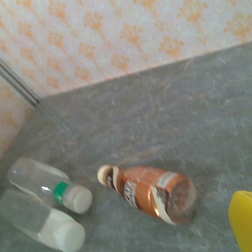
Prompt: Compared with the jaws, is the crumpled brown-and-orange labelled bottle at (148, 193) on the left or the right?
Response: right

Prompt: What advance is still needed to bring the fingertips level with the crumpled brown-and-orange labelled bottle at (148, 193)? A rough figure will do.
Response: 0.15 m

